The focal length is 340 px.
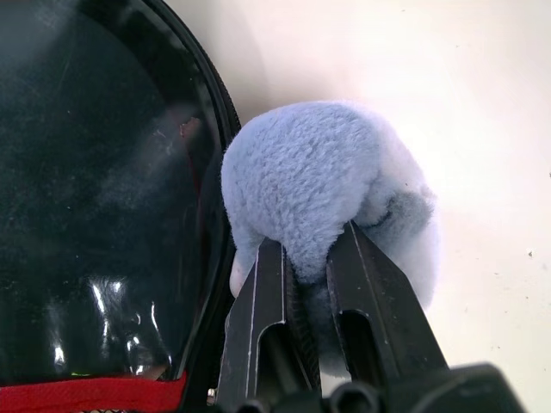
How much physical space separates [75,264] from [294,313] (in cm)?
10.2

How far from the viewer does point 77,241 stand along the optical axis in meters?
0.132

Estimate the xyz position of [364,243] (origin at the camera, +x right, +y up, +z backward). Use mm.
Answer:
(20, -8, -73)

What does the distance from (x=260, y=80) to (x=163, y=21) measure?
0.042 m

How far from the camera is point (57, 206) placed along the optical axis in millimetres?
132

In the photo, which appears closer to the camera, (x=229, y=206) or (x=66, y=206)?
(x=229, y=206)

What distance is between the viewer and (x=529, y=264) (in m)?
0.156

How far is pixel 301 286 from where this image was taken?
79mm

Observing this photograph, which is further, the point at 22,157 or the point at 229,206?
the point at 22,157

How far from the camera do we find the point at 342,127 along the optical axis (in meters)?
0.081

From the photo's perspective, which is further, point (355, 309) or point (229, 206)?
point (229, 206)

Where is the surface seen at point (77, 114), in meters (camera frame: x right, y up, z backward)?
(-0.077, 0.037, -0.134)

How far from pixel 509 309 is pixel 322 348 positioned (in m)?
0.126

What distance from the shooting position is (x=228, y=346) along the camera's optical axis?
0.064 m

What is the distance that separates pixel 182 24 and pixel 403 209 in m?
0.104

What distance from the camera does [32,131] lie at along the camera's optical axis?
13.2 cm

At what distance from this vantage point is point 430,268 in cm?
10.1

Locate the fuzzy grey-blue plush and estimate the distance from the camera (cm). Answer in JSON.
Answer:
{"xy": [318, 185], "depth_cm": 7.7}
